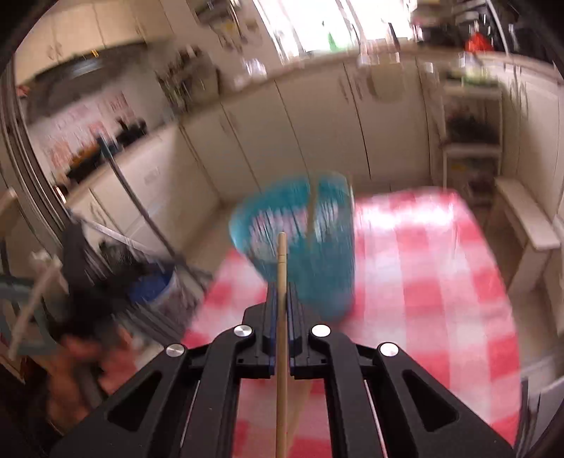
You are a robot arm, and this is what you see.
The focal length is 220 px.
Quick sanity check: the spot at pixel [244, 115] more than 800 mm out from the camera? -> Yep
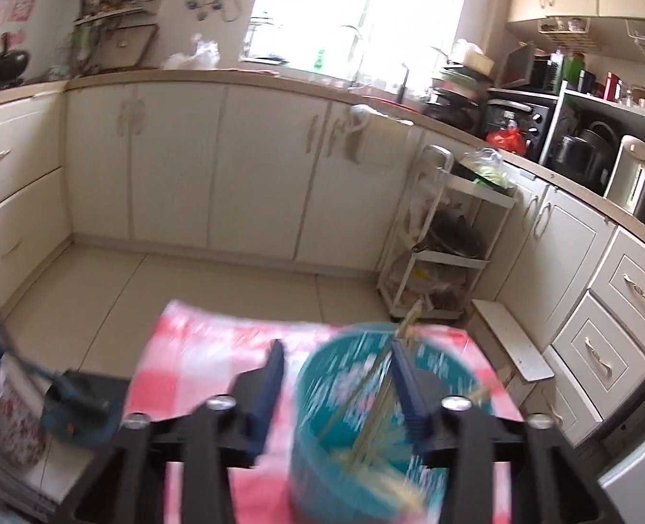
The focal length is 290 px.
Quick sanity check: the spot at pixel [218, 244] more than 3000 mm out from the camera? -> Nope
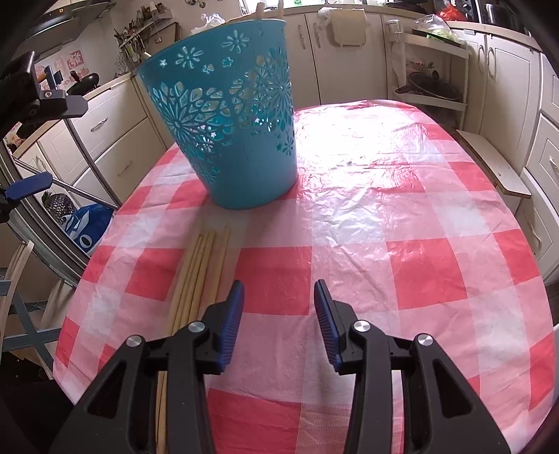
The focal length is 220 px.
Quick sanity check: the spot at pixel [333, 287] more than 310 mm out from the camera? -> Nope
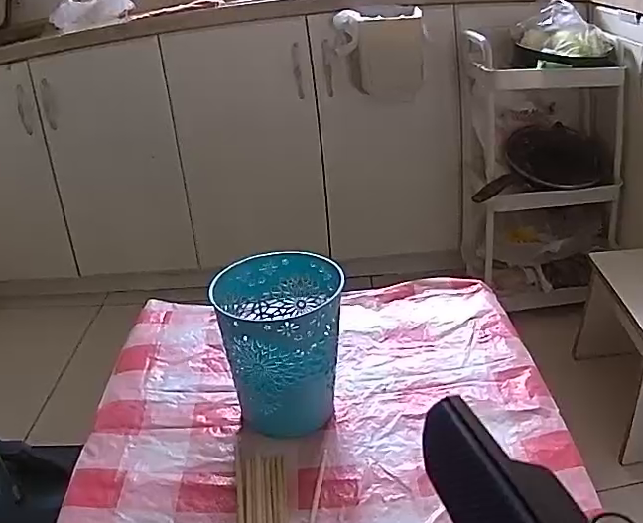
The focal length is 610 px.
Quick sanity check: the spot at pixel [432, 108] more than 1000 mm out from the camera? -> Yep
